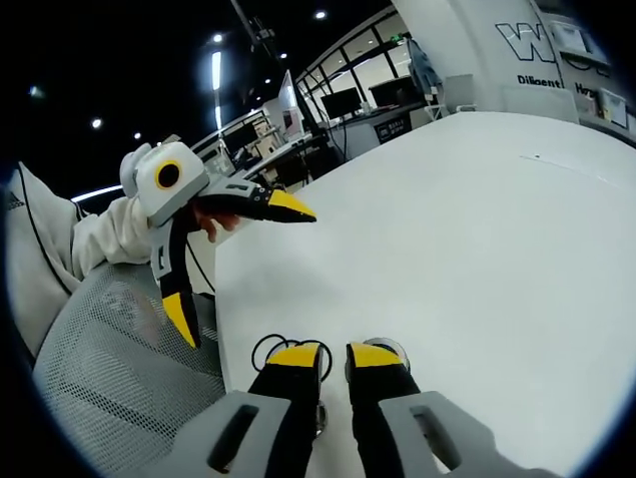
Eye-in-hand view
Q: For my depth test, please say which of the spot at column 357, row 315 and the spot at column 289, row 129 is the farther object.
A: The spot at column 289, row 129
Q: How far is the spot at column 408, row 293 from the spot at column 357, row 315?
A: ~4.9 centimetres
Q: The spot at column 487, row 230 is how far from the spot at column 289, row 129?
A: ~79.6 centimetres
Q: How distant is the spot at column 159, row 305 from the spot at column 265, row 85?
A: ~497.6 centimetres
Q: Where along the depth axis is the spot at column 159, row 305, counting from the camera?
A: ~22.8 centimetres
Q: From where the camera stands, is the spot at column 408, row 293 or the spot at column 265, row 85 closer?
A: The spot at column 408, row 293
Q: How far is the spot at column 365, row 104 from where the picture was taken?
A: ~202.9 centimetres
